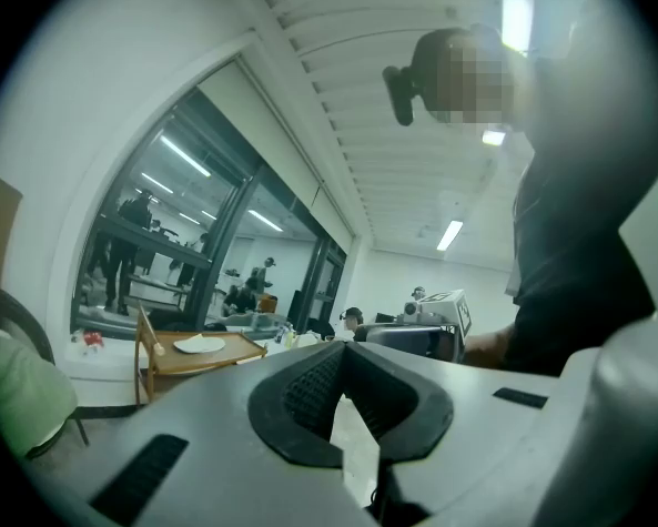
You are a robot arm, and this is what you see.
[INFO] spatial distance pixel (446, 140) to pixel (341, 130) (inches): 47
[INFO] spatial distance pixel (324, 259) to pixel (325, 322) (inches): 48
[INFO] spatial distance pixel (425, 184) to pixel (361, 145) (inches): 41
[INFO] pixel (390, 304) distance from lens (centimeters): 381
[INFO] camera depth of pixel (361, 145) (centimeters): 179
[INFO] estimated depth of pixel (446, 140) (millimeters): 1281
